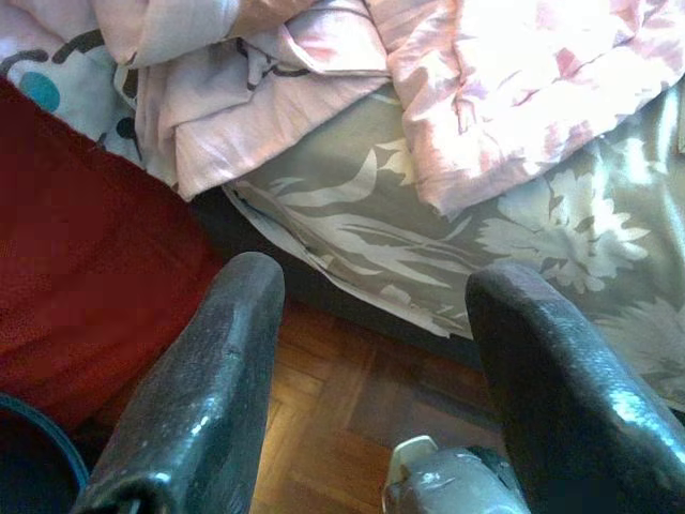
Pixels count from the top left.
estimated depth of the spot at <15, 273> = 16.8 in
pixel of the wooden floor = <321, 397>
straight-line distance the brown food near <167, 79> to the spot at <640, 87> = not in this picture
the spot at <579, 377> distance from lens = 2.4 in
